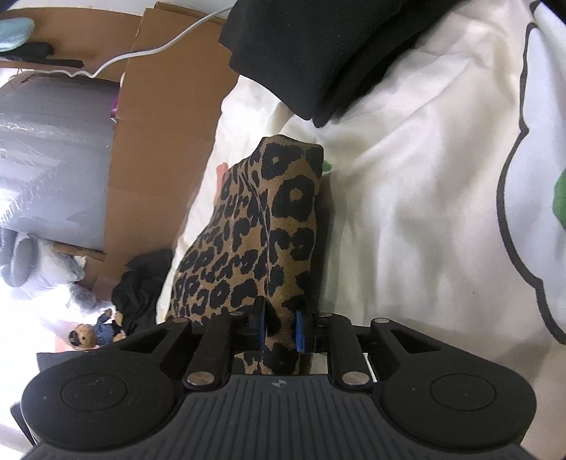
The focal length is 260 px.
Input: what depth is the spot at (134, 341) at
[A] 6.9 cm
[B] 11.2 cm
[C] 29.6 cm
[D] 18.2 cm
Output: [A]
Input: i need the depth for the spot at (314, 28)
[A] 18.2 cm
[B] 11.7 cm
[C] 7.6 cm
[D] 28.1 cm
Output: [B]
Input: distance camera the white sheet near (407, 212)
[A] 5.6 cm
[B] 11.0 cm
[C] 2.9 cm
[D] 1.5 cm
Output: [B]
Input: What margin of depth does the spot at (116, 298) have over the spot at (356, 115)?
[A] 29.3 cm
[B] 62.9 cm
Output: [B]
Input: Quick one: depth of the spot at (220, 58)?
[A] 16.0 cm
[B] 34.1 cm
Output: [B]
Input: Give the depth of the spot at (501, 183) relative to the camera.
[A] 2.6 cm
[B] 7.5 cm
[C] 4.4 cm
Output: [B]
